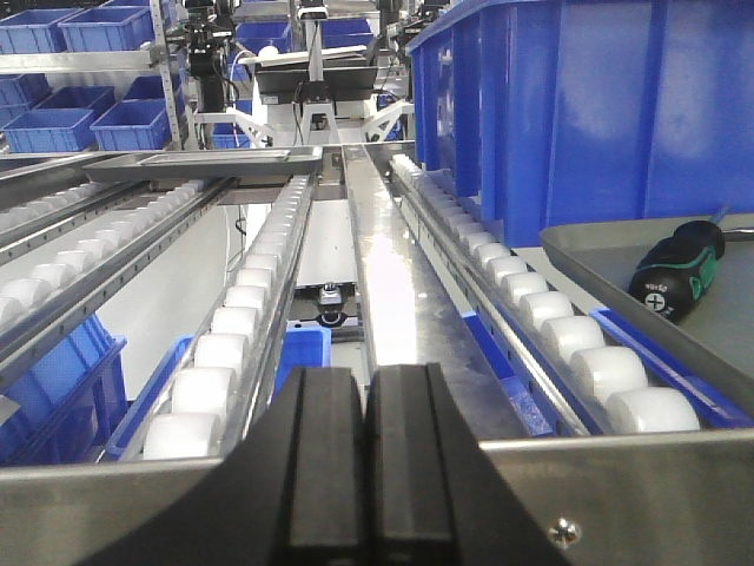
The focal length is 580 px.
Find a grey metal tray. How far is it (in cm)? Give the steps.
Pixel: (286, 159)
Edge pixels: (84, 168), (320, 159)
Size in pixels = √((320 - 84)² + (168 - 159)²) = 236 px
Actual size ≈ 35.6 cm
Distance from the camera = focal length · actual size / size in pixels = 580 · 35.6 / 236 = 87.5 cm
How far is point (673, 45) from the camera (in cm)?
36.0
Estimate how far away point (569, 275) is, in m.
0.342
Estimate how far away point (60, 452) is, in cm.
100.5
